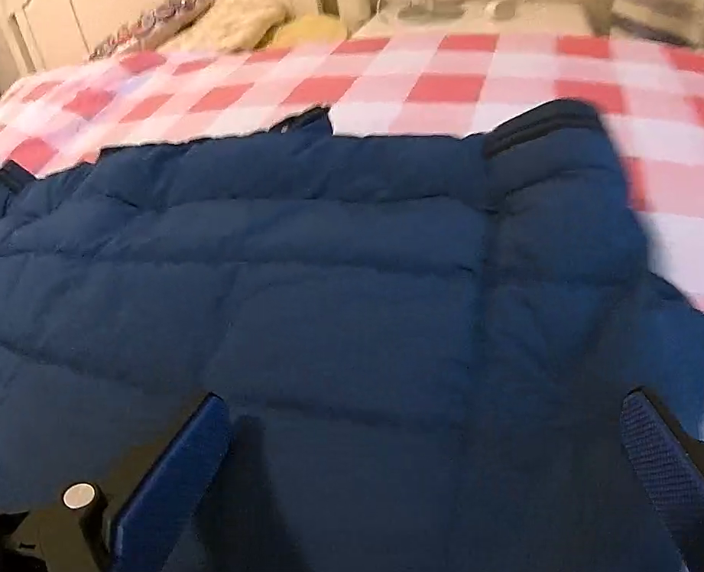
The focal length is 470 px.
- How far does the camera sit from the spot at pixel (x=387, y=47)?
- The distance from the camera to the spot at pixel (x=387, y=47) is 43.2 cm.
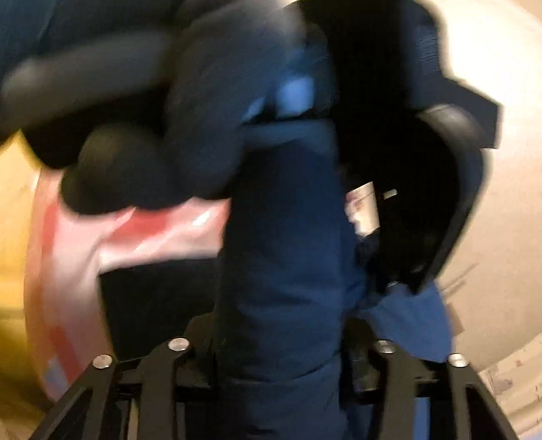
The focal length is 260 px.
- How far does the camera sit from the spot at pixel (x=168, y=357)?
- The distance from the camera to the spot at pixel (x=168, y=357) is 6.7 cm.
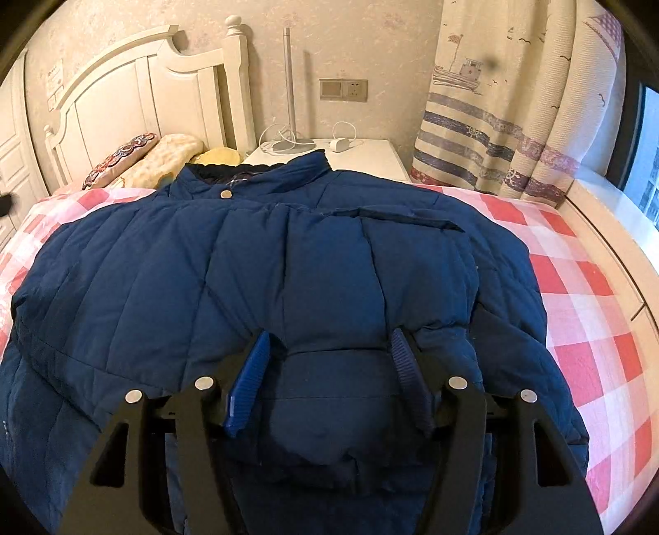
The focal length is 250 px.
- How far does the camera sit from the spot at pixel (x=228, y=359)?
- The distance from the camera to the spot at pixel (x=228, y=359) is 8.4 cm.
